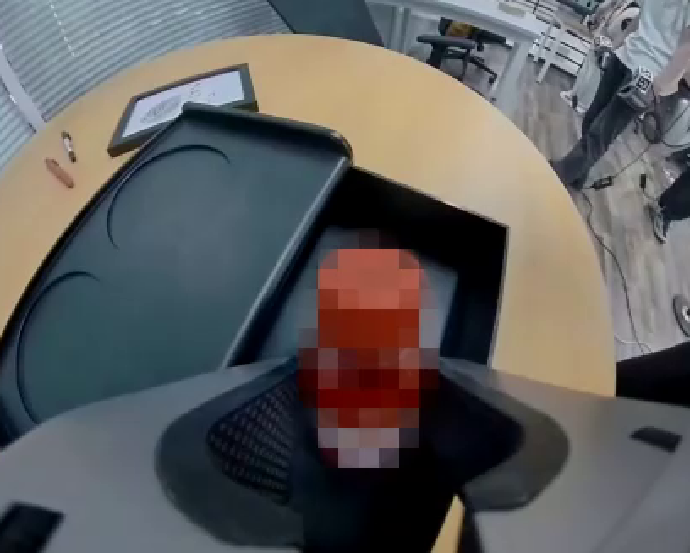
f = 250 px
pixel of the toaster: Not found
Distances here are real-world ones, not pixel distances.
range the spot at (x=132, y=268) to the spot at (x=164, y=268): 19 millimetres
